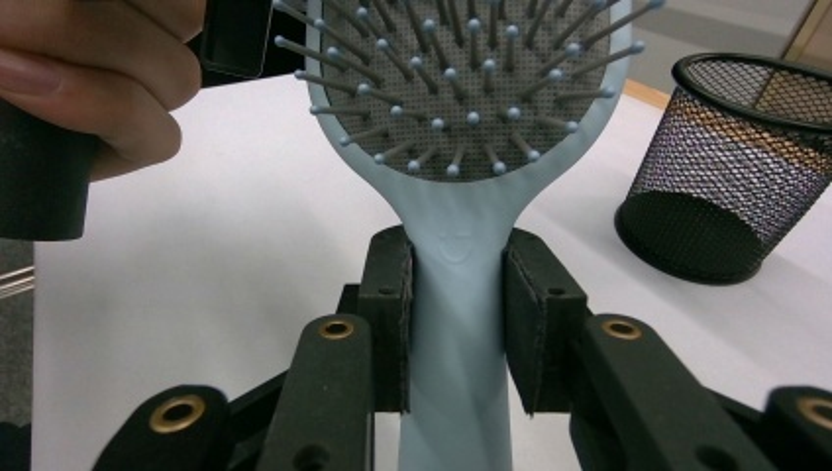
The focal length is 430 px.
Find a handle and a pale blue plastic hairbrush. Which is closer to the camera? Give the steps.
Handle: at (48, 152), depth ≈ 10.4 cm
Pale blue plastic hairbrush: at (466, 89), depth ≈ 8.2 cm
Compare the depths: 8.2 < 10.4
Answer: pale blue plastic hairbrush
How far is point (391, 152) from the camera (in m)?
0.08
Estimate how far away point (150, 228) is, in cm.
25.7
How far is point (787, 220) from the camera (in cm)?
21.1
